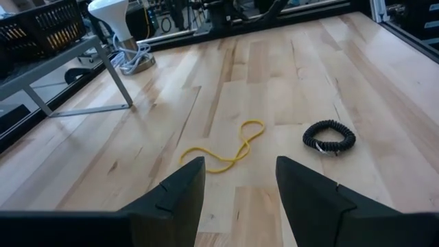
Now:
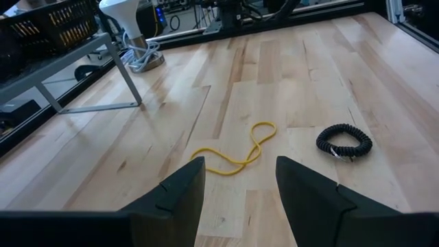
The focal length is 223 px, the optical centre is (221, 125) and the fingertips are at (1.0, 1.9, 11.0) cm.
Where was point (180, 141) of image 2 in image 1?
[171, 141]
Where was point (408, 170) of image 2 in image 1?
[389, 163]
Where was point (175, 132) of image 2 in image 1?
[166, 132]
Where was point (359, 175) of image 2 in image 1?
[343, 169]
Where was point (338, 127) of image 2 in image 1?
[324, 124]
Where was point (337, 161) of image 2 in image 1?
[322, 156]
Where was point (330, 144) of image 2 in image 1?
[316, 140]
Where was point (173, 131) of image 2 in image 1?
[164, 131]
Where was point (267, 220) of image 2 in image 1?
[255, 215]
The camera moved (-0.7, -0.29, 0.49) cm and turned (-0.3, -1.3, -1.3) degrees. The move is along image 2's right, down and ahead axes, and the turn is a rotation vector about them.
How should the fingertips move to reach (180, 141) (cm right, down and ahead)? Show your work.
Match in image 1: (171, 141)
Lens distortion: small
Corrected for the turn = (171, 141) rotated by (0.3, 1.3, 1.3) degrees = (176, 139)
Disparity in x = 176 - 180 = -4 px, too small to triangulate
Depth by eye ~ 31.3 cm
Right of the camera = (x - centre x) * depth / focal length = (180 - 221) * 31.3 / 223 = -5.8 cm
Down from the camera = (y - centre y) * depth / focal length = (141 - 125) * 31.3 / 223 = 2.2 cm
Offset = (right, down, depth) - fingertips = (-5.8, 2.2, 31.3) - (1.0, 1.9, 11.0) = (-6.8, 0.3, 20.3) cm
Would the fingertips close on that exact spot? no
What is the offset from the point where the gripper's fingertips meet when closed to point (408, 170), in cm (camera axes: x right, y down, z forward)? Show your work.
Match in image 1: (389, 163)
Lens distortion: small
Corrected for the turn = (389, 163) rotated by (0.3, 1.3, 1.3) degrees = (396, 166)
Disparity in x = 396 - 408 = -12 px
Pixels from centre = 396 - 221 = 175 px
Depth = (focal length * move right - pixels from centre * move ahead) / disparity = (223 * (-0.7) - 175 * 0.49) / (-12) = (-156.1 - 85.75) / (-12) = -241.85 / (-12) = 20.2 cm
Right of the camera ~ 17.2 cm
Down from the camera ~ 4.1 cm
Offset = (right, down, depth) - fingertips = (17.2, 4.1, 20.2) - (1.0, 1.9, 11.0) = (16.2, 2.2, 9.2) cm
Would the fingertips close on that exact spot? no
